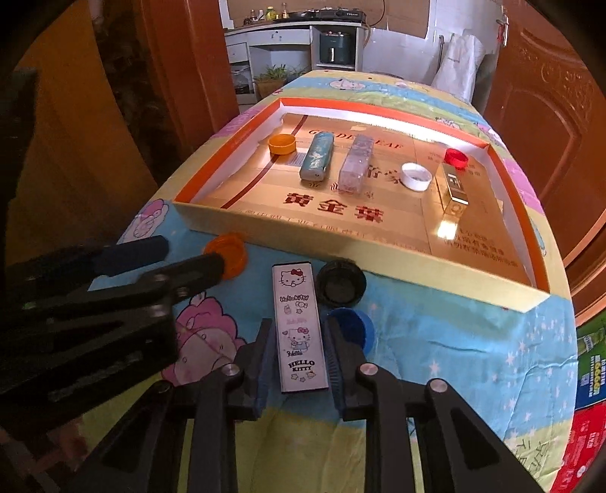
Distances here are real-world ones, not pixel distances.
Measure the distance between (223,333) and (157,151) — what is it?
9.76 inches

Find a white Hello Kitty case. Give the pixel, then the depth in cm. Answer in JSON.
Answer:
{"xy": [300, 326], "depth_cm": 12.2}

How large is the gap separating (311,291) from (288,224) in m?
0.041

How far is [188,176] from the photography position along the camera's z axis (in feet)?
0.737

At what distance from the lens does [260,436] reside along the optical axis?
101 millimetres

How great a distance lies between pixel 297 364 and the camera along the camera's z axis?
11.2cm

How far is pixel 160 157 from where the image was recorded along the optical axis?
23.7 cm

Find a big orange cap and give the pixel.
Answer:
(227, 253)

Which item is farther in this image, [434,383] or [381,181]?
[381,181]

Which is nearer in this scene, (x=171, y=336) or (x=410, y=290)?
(x=171, y=336)

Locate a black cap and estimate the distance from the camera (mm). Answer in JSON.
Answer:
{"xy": [341, 287], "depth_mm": 137}

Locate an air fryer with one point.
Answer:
[322, 42]

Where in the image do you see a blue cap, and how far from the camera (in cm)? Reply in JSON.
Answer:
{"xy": [354, 328], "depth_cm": 11.6}

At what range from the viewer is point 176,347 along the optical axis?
64mm

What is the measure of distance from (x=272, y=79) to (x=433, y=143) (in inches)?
70.63

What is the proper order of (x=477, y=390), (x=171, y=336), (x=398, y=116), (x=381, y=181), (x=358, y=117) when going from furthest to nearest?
(x=358, y=117), (x=398, y=116), (x=381, y=181), (x=477, y=390), (x=171, y=336)

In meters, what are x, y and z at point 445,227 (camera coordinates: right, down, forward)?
(0.114, -0.029, 0.158)

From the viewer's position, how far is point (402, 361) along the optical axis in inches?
4.65

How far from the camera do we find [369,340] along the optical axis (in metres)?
0.108

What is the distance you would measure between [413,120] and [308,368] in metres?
0.299

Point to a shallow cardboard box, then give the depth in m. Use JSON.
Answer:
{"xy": [341, 247], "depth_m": 0.136}

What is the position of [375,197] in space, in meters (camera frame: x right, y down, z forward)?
(0.062, -0.056, 0.181)

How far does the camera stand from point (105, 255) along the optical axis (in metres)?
0.104
